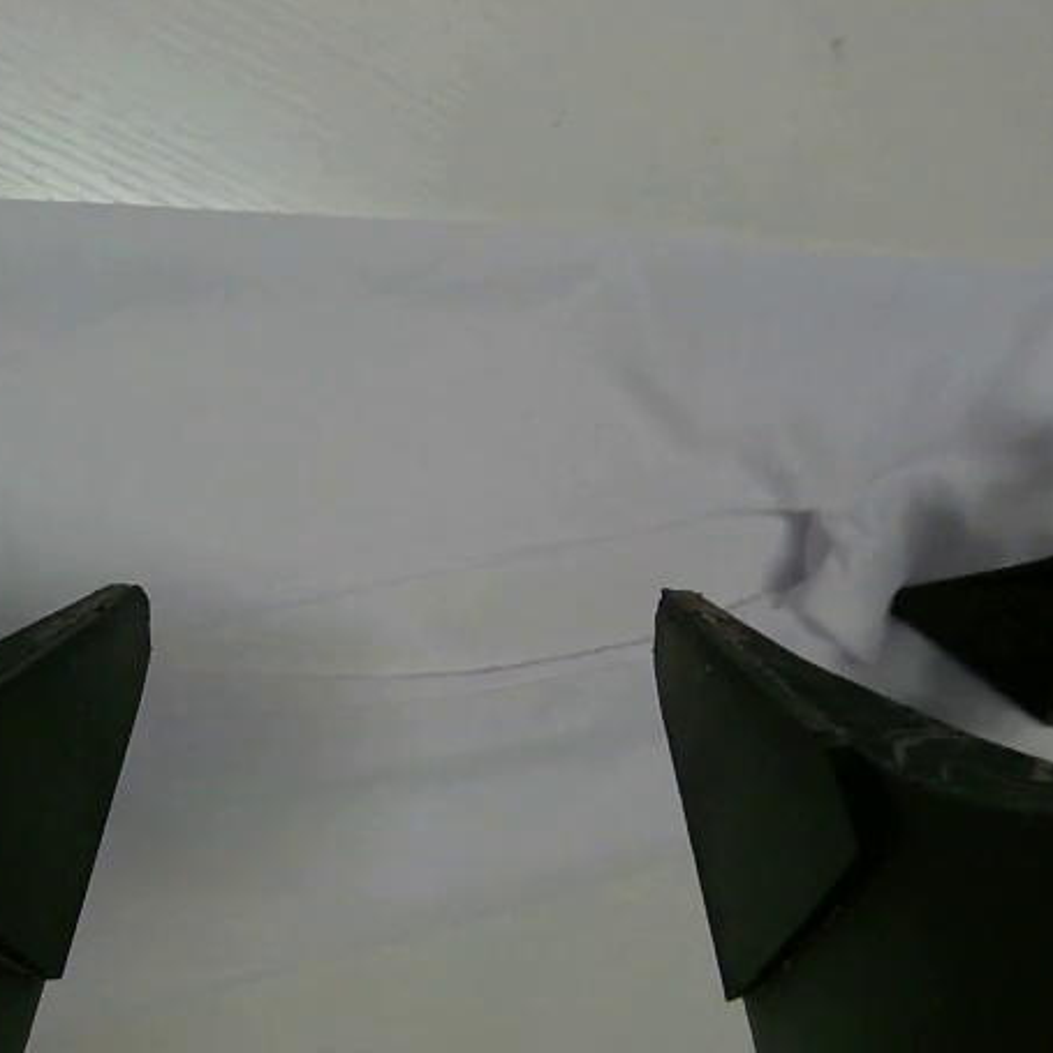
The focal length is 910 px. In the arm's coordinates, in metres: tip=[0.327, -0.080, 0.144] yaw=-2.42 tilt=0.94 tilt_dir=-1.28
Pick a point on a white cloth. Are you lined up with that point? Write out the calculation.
White cloth: pixel (403, 468)
Spot straight below the gripper: (192, 543)
Offset right in the picture ≈ 0.067 m
Offset up in the picture ≈ 0.021 m
Picture right, in the arm's axes = (cos(yaw), sin(yaw)) = (cos(-2.42), sin(-2.42)) = (-0.751, -0.661)
Picture up, in the arm's axes = (-sin(yaw), cos(yaw)) = (0.661, -0.751)
Move = offset right × picture right + offset up × picture up = 0.067 × (-0.751, -0.661) + 0.021 × (0.661, -0.751) = (-0.036, -0.060) m
Target = tip + move = (0.327, -0.080) + (-0.036, -0.060) = (0.291, -0.140) m
Distance to move = √((-0.036)² + (-0.060)²) = 0.070 m
Lined up (within 0.02 m)? 0.070 ≥ 0.02, so no
